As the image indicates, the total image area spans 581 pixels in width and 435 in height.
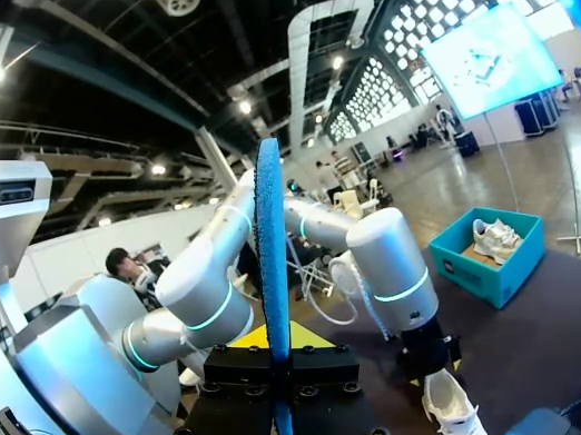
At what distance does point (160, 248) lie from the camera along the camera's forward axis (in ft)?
9.488

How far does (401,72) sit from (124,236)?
851.6 cm

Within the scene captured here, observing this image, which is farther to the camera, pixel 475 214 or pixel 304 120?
pixel 304 120

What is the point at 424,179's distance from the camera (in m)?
4.803

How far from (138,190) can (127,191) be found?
390mm

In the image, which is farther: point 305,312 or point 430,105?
point 430,105

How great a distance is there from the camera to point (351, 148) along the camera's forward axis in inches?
276.14

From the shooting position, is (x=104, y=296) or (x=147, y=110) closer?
(x=104, y=296)

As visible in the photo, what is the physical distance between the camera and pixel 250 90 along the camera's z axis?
577.8cm

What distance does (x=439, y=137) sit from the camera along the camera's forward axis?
625.6 centimetres

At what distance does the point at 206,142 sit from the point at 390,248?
249.44 inches

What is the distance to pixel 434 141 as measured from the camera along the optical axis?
6.450 metres

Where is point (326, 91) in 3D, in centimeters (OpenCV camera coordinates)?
(126.9, -438.4, 725.4)

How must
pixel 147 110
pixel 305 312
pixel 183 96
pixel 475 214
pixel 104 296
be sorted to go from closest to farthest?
1. pixel 104 296
2. pixel 475 214
3. pixel 305 312
4. pixel 147 110
5. pixel 183 96

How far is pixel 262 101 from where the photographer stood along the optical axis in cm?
624.6

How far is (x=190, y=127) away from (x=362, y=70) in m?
5.875

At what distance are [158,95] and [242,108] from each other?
2.489m

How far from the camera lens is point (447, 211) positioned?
2865mm

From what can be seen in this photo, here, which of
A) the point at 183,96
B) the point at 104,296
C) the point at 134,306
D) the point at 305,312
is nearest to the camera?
the point at 104,296

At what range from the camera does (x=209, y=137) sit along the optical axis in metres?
5.808

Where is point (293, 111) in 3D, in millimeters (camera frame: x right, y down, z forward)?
(108, -3414, 7023)

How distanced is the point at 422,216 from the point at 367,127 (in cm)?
508.8

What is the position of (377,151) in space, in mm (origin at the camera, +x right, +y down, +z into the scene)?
(2852, -2183, 7116)
